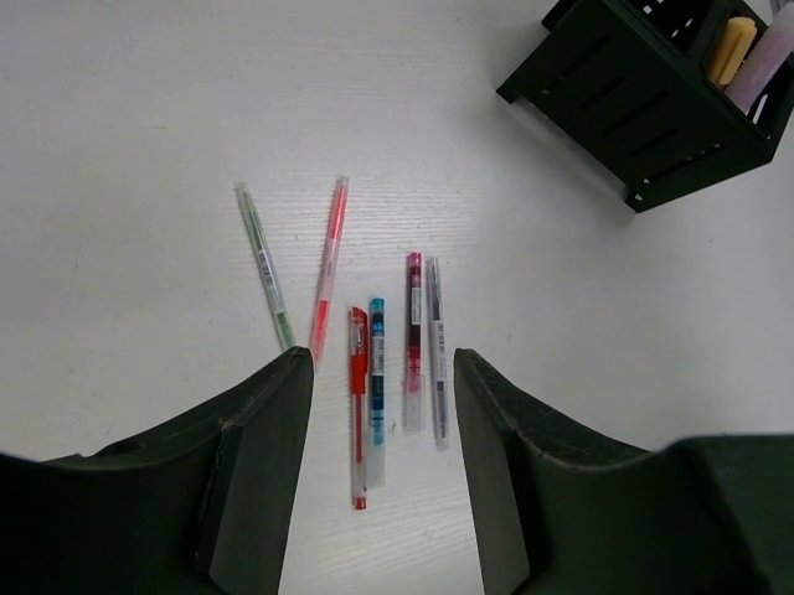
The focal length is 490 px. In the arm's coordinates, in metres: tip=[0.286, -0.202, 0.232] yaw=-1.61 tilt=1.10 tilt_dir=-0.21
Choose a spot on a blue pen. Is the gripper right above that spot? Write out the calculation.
Blue pen: at (376, 458)
Spot straight below the gripper: (297, 377)
Offset right in the image ≈ 0.060 m
Offset up in the image ≈ -0.060 m
Image right, in the arm's axes = (cos(yaw), sin(yaw)) = (cos(-1.61), sin(-1.61)) = (-0.039, -0.999)
Image up, in the arm's axes = (-sin(yaw), cos(yaw)) = (0.999, -0.039)
Move = offset right · image right + offset up · image up = 0.060 · (-0.039, -0.999) + (-0.060) · (0.999, -0.039) = (-0.062, -0.058) m
Target = tip + move = (0.286, -0.202) + (-0.062, -0.058) = (0.224, -0.260) m
Length of the move = √((-0.062)² + (-0.058)²) = 0.085 m
Lined up (within 0.02 m)? 0.085 ≥ 0.02, so no
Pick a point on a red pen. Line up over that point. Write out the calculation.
Red pen: at (360, 334)
Spot straight below the gripper: (297, 377)
Offset right in the image ≈ 0.046 m
Offset up in the image ≈ 0.032 m
Image right, in the arm's axes = (cos(yaw), sin(yaw)) = (cos(-1.61), sin(-1.61)) = (-0.039, -0.999)
Image up, in the arm's axes = (-sin(yaw), cos(yaw)) = (0.999, -0.039)
Move = offset right · image right + offset up · image up = 0.046 · (-0.039, -0.999) + 0.032 · (0.999, -0.039) = (0.030, -0.047) m
Target = tip + move = (0.286, -0.202) + (0.030, -0.047) = (0.316, -0.249) m
Length of the move = √(0.030² + (-0.047)²) = 0.056 m
Lined up before moving (within 0.02 m)? 0.056 ≥ 0.02, so no
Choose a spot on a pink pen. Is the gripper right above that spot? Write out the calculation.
Pink pen: at (414, 403)
Spot straight below the gripper: (297, 377)
Offset right in the image ≈ 0.091 m
Offset up in the image ≈ -0.020 m
Image right, in the arm's axes = (cos(yaw), sin(yaw)) = (cos(-1.61), sin(-1.61)) = (-0.039, -0.999)
Image up, in the arm's axes = (-sin(yaw), cos(yaw)) = (0.999, -0.039)
Move = offset right · image right + offset up · image up = 0.091 · (-0.039, -0.999) + (-0.020) · (0.999, -0.039) = (-0.024, -0.090) m
Target = tip + move = (0.286, -0.202) + (-0.024, -0.090) = (0.262, -0.292) m
Length of the move = √((-0.024)² + (-0.090)²) = 0.093 m
Lined up (within 0.02 m)? 0.093 ≥ 0.02, so no
